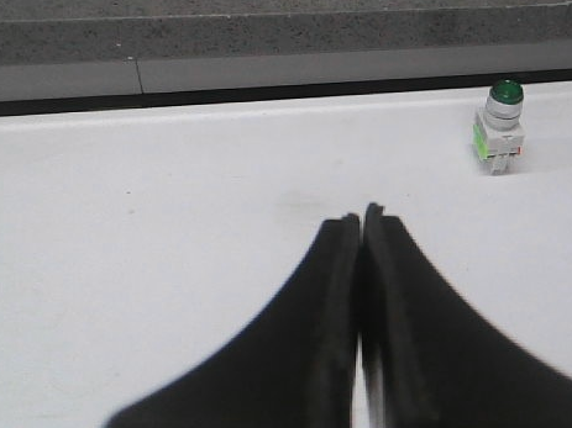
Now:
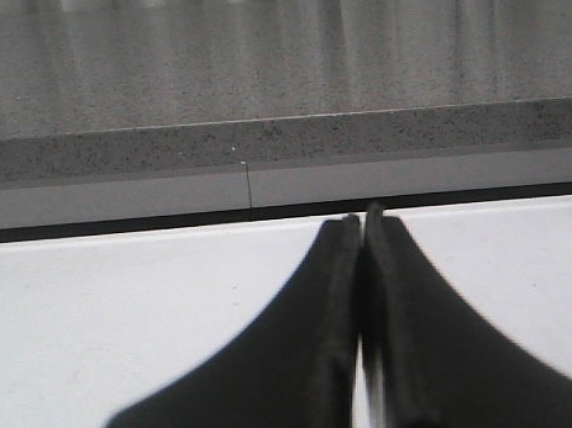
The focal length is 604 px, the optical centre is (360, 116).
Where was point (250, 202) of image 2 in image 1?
[141, 90]
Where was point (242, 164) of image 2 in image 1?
[129, 59]
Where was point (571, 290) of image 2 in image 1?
[439, 202]
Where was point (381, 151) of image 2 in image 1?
[277, 50]
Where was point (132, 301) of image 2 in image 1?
[25, 207]
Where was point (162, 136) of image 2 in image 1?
[36, 30]
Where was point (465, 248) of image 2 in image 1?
[352, 151]
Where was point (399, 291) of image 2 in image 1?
on the gripper
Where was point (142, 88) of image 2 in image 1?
out of view
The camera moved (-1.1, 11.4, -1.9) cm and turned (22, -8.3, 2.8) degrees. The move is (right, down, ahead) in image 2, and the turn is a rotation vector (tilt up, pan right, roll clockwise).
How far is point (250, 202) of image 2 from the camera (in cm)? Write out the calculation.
Same point in image 1: (141, 90)
Lens distortion: small
With the camera's turn undone = (141, 90) rotated by (-22, 8.3, -2.8) degrees = (231, 336)
Shift in y = 336 - 202 = 134 px
Pixels from centre = 336 - 116 = 220 px
Depth = (focal length * move down - pixels from centre * move ahead) / shift = (604 * 11.4 - 220 * (-1.9)) / 134 = (6885.6 - (-418)) / 134 = 7303.6 / 134 = 54.5 cm
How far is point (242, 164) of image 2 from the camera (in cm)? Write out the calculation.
Same point in image 1: (129, 59)
Lens distortion: small
With the camera's turn undone = (129, 59) rotated by (-22, 8.3, -2.8) degrees = (222, 303)
Shift in y = 303 - 164 = 139 px
Pixels from centre = 303 - 116 = 187 px
Depth = (focal length * move down - pixels from centre * move ahead) / shift = (604 * 11.4 - 187 * (-1.9)) / 139 = (6885.6 - (-355.3)) / 139 = 7240.9 / 139 = 52.1 cm
